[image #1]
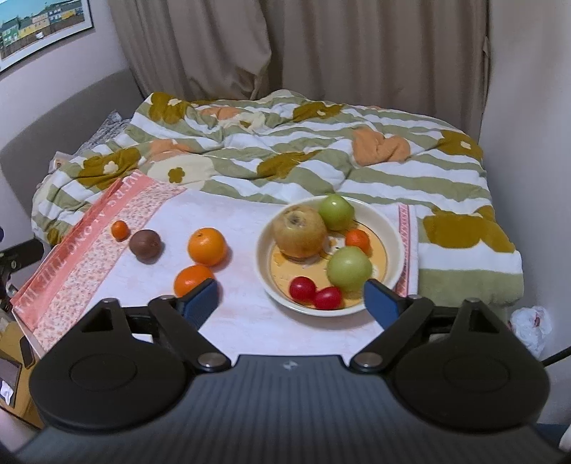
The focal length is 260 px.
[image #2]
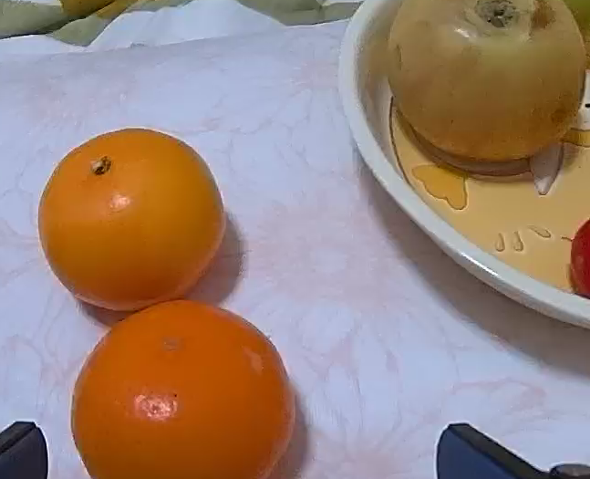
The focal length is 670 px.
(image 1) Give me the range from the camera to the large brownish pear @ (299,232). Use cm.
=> 33.5
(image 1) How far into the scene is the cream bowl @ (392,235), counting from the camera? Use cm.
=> 35.0
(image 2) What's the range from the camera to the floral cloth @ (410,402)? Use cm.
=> 19.7
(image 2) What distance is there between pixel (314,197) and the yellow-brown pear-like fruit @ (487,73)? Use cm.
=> 7.6
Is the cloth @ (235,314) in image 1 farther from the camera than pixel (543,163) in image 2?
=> Yep
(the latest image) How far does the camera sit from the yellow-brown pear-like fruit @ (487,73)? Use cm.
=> 20.7
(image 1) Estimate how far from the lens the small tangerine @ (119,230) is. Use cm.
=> 43.4
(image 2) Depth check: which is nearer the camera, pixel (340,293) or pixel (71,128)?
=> pixel (340,293)
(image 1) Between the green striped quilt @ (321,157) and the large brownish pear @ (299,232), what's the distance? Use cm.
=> 54.2
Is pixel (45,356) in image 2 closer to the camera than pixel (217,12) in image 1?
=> Yep
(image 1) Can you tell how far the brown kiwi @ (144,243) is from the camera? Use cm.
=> 38.5
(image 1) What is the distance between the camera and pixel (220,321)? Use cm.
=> 31.6
